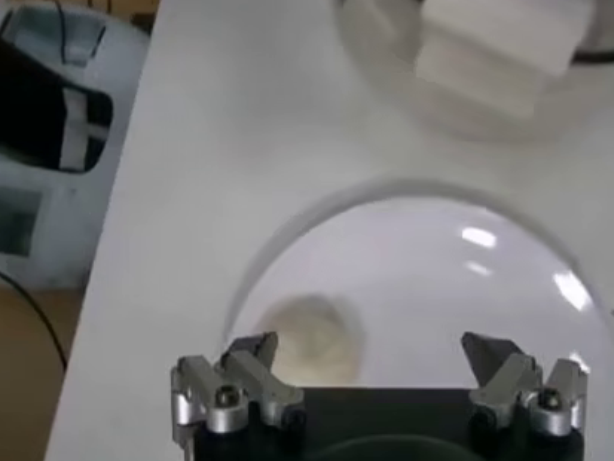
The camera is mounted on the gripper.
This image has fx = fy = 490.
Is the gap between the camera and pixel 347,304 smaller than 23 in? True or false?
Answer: true
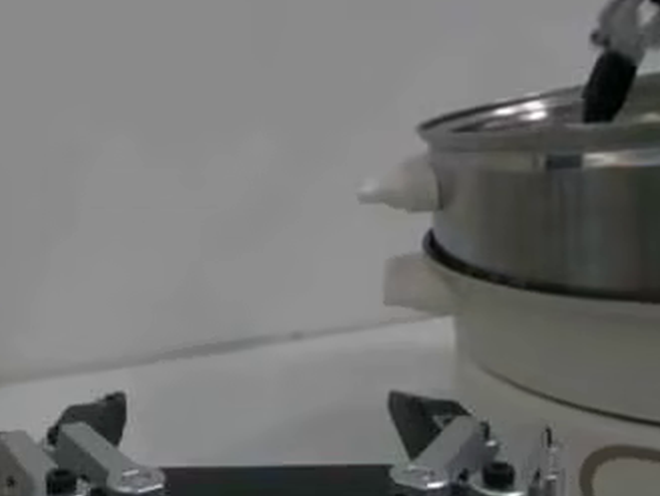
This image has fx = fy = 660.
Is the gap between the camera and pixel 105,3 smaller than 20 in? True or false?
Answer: false
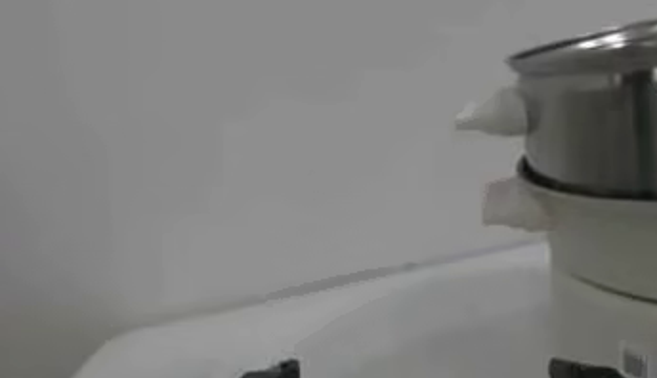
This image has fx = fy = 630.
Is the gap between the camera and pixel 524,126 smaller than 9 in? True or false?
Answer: false
